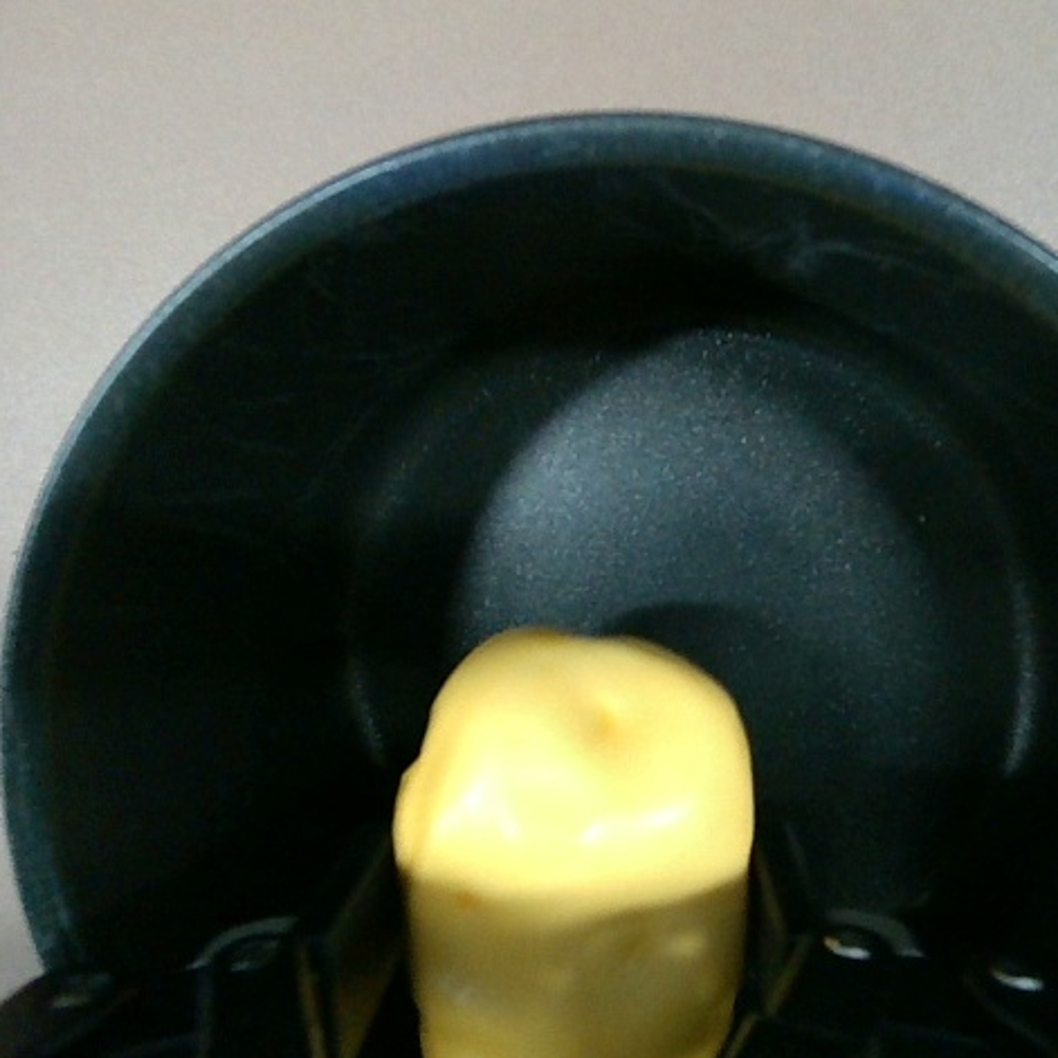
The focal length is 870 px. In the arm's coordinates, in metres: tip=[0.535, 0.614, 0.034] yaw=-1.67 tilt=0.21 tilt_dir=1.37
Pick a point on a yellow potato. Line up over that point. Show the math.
Yellow potato: at (576, 834)
Spot straight below the gripper: (574, 859)
Offset right in the picture ≈ 0.010 m
Offset up in the picture ≈ 0.020 m
Picture right, in the arm's axes = (cos(yaw), sin(yaw)) = (cos(-1.67), sin(-1.67)) = (-0.099, -0.995)
Picture up, in the arm's axes = (-sin(yaw), cos(yaw)) = (0.995, -0.099)
Move = offset right × picture right + offset up × picture up = 0.010 × (-0.099, -0.995) + 0.020 × (0.995, -0.099) = (0.019, -0.012) m
New position = tip + move = (0.535, 0.614) + (0.019, -0.012) = (0.554, 0.602) m
Distance to move = √(0.019² + (-0.012)²) = 0.022 m
Lined up already (within 0.02 m)? 0.022 ≥ 0.02, so no
